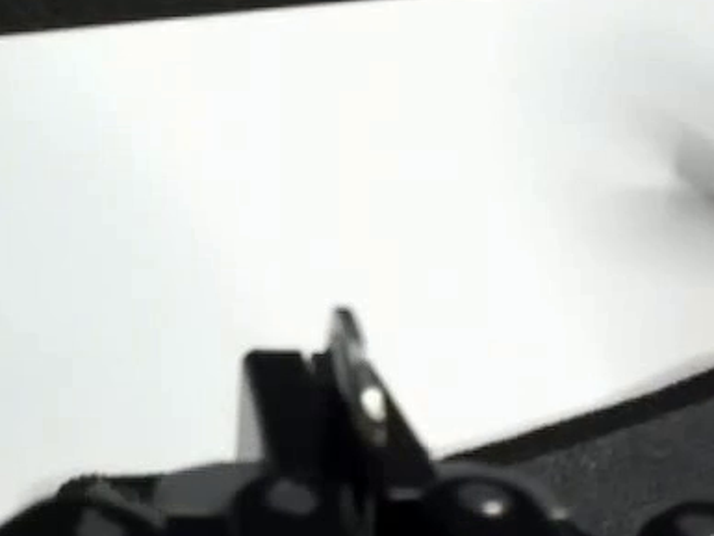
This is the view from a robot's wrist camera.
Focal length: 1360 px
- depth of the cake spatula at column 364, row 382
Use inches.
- The cake spatula at column 364, row 382 sits about 6.3 in away.
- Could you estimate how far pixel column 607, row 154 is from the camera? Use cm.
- Maybe 36.7 cm.
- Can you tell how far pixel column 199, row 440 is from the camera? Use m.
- It's 0.294 m away.
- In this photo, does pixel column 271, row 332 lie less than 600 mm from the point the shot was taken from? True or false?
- True
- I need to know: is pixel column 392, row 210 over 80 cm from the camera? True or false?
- False
